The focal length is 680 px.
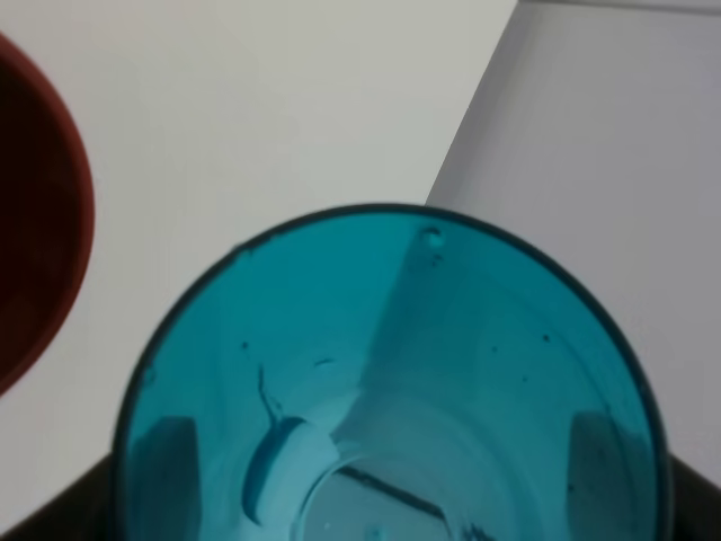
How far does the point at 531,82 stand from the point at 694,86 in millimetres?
109

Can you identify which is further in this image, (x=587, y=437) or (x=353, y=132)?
(x=353, y=132)

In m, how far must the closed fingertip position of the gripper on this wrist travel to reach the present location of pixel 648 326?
0.354

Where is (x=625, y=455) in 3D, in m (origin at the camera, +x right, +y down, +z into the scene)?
(0.037, 0.026, 0.097)

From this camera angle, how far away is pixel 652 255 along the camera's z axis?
1.447ft

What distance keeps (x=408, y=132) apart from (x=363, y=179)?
4.7 centimetres

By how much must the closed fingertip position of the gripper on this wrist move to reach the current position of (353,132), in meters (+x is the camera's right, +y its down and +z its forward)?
(-0.008, -0.104, 0.247)

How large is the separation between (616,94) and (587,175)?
0.066 metres

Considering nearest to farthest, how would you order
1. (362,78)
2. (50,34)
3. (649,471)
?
(649,471) → (50,34) → (362,78)

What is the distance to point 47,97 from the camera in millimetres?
242

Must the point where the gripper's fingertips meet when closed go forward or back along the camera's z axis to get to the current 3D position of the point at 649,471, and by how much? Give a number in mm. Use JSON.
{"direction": "back", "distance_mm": 28}

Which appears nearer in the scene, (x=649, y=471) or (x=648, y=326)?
(x=649, y=471)

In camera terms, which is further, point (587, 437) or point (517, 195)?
point (517, 195)

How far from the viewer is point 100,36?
0.825 ft

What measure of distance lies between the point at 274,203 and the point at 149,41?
0.316ft

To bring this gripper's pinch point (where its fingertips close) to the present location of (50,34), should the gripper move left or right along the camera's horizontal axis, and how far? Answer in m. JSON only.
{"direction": "left", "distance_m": 0.109}

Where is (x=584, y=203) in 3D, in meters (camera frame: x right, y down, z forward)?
(0.147, -0.045, 0.459)

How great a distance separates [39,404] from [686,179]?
401 mm

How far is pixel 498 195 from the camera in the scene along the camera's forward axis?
47.1cm

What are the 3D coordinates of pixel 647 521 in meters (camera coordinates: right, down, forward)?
(0.037, 0.032, 0.089)

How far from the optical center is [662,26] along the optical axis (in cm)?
49.3

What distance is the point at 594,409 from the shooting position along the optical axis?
0.366 feet

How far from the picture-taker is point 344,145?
0.363m

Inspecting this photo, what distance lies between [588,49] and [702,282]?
0.185 meters

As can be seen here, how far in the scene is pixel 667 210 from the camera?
1.473 feet

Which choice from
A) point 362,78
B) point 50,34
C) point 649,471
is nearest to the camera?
point 649,471

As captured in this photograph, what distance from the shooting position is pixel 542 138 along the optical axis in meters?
0.478
